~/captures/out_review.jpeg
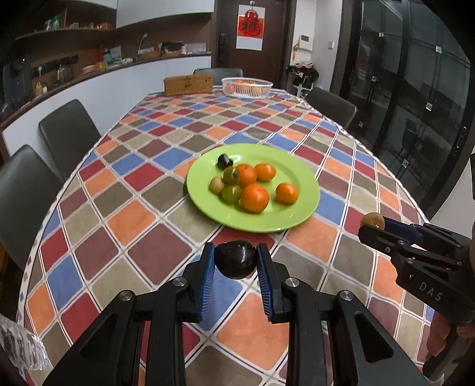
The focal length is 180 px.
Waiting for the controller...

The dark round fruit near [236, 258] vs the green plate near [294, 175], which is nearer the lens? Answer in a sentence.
Of the dark round fruit near [236, 258] and the green plate near [294, 175], the one in front from the camera's view is the dark round fruit.
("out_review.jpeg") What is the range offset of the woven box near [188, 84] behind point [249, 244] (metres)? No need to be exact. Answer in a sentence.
The difference in camera distance, the woven box near [188, 84] minus point [249, 244], is 0.64 metres.
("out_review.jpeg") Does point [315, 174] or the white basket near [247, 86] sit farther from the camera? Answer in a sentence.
Checking point [315, 174] against the white basket near [247, 86], the farther from the camera turns out to be the white basket near [247, 86].
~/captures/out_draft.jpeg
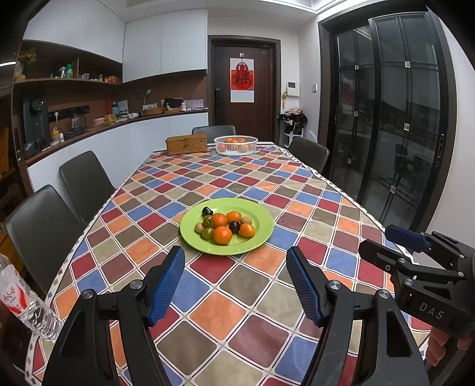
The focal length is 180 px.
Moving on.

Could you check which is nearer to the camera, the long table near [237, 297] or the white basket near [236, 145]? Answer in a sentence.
Of the long table near [237, 297] and the white basket near [236, 145], the camera is closer to the long table.
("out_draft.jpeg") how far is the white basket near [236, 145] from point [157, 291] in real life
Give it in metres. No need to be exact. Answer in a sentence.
The distance of point [157, 291] from the white basket near [236, 145] is about 0.95 metres.
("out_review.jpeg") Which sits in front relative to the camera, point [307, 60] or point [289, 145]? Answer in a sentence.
When point [307, 60] and point [289, 145] are compared by distance to the camera, the closer is point [289, 145].
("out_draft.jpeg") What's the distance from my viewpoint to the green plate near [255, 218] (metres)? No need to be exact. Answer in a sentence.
The scene depth at the green plate near [255, 218] is 0.45 metres.
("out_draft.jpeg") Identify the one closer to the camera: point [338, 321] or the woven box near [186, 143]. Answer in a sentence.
In the depth comparison of point [338, 321] and the woven box near [186, 143], the closer one is point [338, 321].
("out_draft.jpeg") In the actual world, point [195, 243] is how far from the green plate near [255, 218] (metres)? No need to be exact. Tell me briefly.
Point [195, 243] and the green plate near [255, 218] are 0.17 metres apart.
